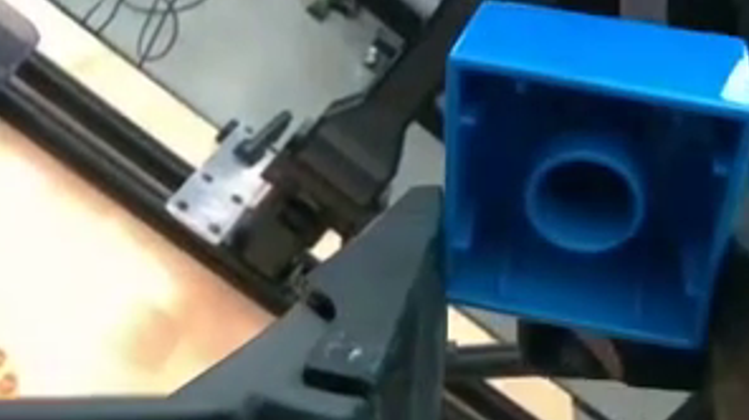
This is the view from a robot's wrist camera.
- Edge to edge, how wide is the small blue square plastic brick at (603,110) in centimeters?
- 3.1 cm
